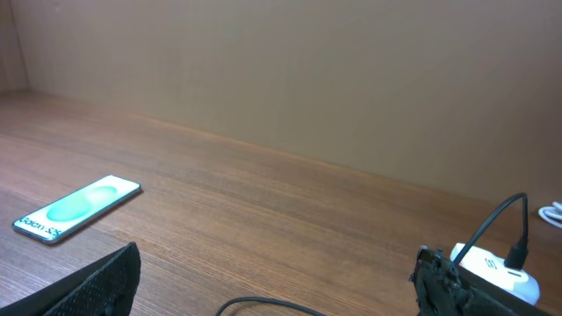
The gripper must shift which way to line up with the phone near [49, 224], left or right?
left
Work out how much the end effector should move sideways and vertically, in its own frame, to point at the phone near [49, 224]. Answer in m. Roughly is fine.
0.28 m left; 0.15 m down
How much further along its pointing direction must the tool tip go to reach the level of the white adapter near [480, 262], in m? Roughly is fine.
0.16 m
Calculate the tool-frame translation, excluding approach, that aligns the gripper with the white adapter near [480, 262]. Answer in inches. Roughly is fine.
9 in right; 6 in down
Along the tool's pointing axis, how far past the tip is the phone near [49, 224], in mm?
208 mm
